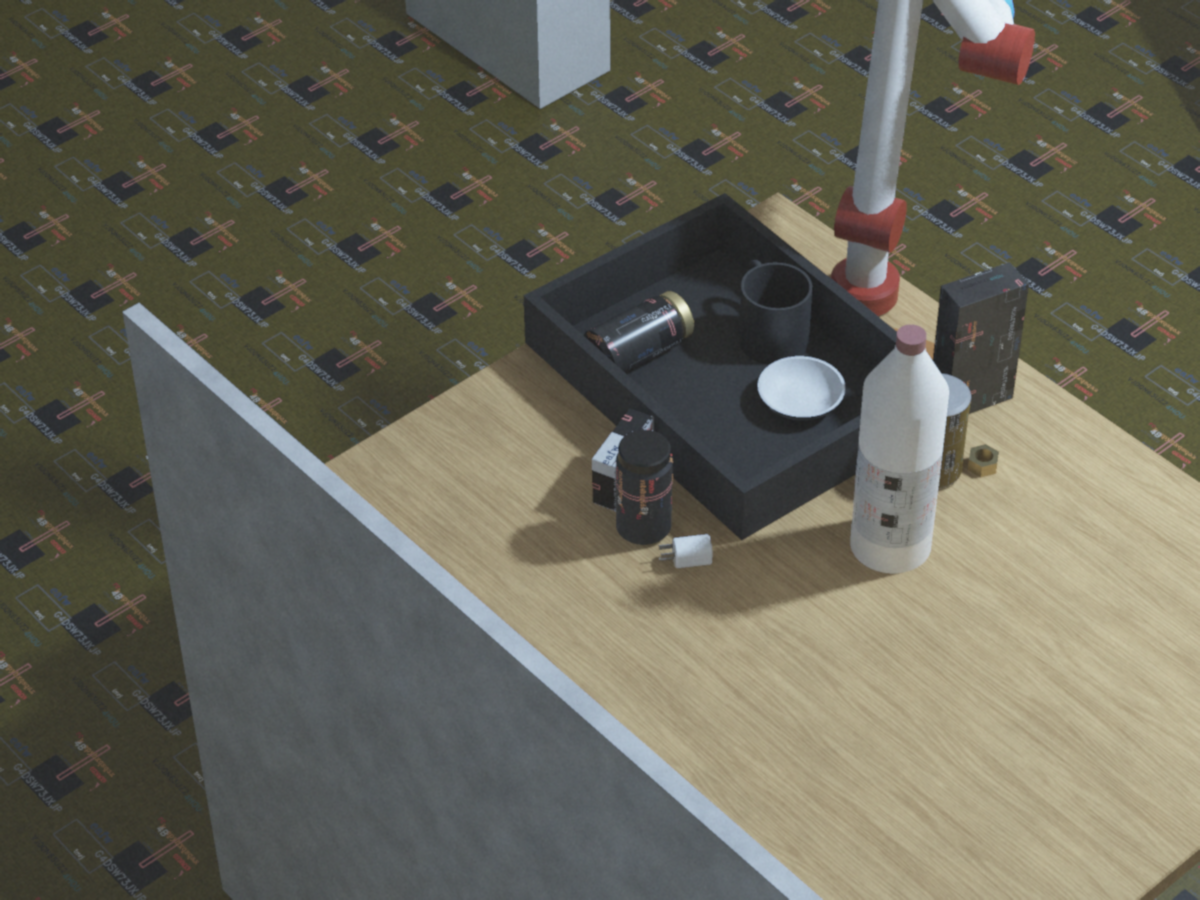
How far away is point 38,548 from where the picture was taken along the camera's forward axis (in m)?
3.875

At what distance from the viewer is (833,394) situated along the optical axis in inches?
124.66

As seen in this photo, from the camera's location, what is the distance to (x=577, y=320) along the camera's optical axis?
10.714ft

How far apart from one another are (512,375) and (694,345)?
0.217m

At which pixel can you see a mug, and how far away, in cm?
[774, 312], 315.9 cm

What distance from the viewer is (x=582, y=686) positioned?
288.2cm

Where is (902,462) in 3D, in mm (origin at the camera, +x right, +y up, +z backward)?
(313, -13, -2870)

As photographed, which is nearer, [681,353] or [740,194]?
[681,353]

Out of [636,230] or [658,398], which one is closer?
[658,398]

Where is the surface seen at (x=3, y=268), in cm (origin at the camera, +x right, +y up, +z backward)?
(-92.4, 28.1, -429.1)

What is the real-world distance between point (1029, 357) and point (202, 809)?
142.3cm

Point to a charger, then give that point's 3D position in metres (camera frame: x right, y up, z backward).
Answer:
[688,551], at (0.095, -0.109, -2.978)

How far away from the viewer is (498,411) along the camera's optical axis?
10.400 feet

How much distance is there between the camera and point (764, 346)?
3.199 m

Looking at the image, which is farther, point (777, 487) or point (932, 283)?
point (932, 283)

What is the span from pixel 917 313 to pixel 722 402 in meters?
0.281

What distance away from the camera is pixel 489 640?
2.474 metres

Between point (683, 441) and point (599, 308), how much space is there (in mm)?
306

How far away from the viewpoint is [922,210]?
4.376 meters
